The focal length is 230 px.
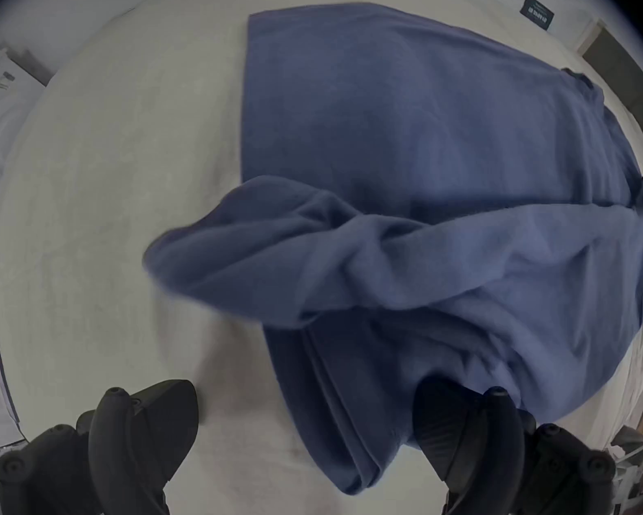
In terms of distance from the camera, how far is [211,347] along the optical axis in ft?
0.32

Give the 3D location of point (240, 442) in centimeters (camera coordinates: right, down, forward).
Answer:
(-4.1, 9.6, 9.0)

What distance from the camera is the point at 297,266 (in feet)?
0.27

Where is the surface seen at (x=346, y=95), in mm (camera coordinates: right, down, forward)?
(15, -87, 106)

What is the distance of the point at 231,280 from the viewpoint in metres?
0.09

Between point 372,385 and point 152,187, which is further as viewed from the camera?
point 152,187

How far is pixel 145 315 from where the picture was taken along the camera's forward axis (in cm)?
10.0

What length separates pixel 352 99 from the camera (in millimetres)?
105

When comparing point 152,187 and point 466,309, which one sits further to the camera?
point 152,187

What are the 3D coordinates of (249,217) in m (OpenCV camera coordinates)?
(-0.029, -0.017, 0.092)

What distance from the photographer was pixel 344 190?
0.324ft

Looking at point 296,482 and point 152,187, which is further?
point 152,187

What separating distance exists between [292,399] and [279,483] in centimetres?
6.3

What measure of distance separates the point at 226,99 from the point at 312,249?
0.12m

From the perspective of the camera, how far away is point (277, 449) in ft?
0.29

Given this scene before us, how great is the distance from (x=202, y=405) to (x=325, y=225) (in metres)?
0.11

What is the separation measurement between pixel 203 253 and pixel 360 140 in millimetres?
88

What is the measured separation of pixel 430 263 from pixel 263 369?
82 mm

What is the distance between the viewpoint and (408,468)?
0.08 meters

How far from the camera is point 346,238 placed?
80 mm

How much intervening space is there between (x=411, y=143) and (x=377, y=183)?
0.096ft
